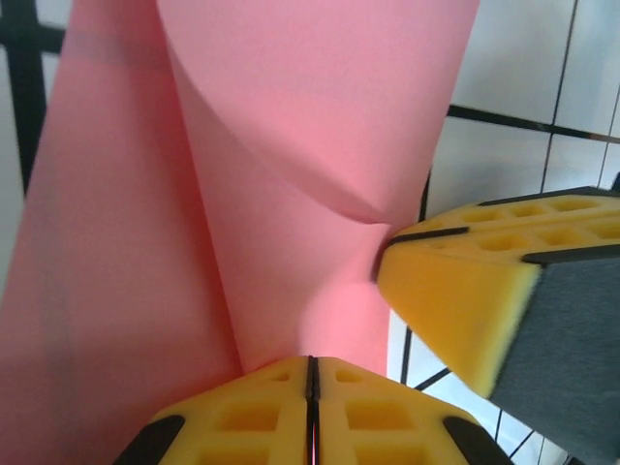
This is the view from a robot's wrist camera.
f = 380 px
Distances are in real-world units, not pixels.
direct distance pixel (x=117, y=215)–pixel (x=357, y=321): 7 cm
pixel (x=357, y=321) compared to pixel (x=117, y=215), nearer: Pixel (x=117, y=215)
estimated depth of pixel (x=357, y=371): 8 cm
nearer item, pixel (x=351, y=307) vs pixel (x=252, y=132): Pixel (x=252, y=132)
